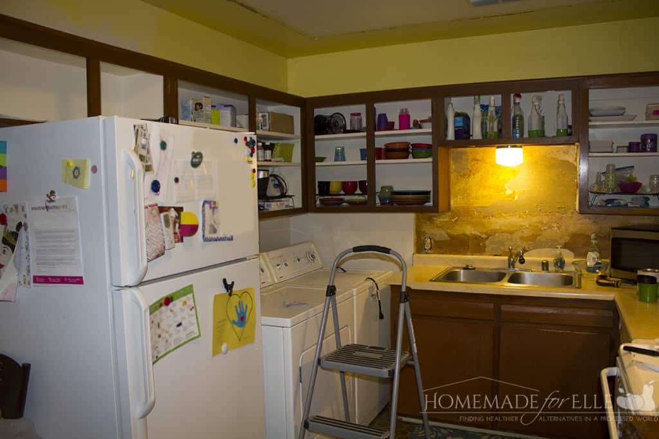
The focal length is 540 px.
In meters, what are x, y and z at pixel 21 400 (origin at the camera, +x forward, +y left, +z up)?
(1.86, 1.07, -0.63)

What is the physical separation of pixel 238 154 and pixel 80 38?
0.76 meters

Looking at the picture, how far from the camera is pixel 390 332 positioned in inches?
137

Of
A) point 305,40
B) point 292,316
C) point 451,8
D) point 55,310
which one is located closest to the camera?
point 55,310

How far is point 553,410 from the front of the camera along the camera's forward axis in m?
3.09

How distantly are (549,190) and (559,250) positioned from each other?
0.41 metres

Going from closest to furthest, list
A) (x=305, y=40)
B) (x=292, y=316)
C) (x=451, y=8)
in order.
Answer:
(x=292, y=316)
(x=451, y=8)
(x=305, y=40)

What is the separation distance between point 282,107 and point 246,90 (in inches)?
27.0

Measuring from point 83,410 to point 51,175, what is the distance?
79cm

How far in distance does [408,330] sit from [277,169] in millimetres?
1695

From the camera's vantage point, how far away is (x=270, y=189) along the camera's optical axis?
3559 millimetres

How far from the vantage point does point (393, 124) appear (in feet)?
12.5

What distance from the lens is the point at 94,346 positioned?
1.73 metres

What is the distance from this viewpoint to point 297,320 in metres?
2.57

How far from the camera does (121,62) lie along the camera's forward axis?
2297 millimetres

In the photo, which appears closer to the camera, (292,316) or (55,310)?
(55,310)

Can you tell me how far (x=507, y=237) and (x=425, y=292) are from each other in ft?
2.83

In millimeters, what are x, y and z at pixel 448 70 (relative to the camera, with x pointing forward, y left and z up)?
(3762, -839, 1050)

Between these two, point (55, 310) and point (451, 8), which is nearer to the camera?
point (55, 310)

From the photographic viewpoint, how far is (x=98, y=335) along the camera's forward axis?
172cm

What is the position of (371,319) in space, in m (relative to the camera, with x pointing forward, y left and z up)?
(3.40, -0.26, -0.64)

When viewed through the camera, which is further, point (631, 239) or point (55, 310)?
point (631, 239)

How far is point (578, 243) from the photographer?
3.58 meters
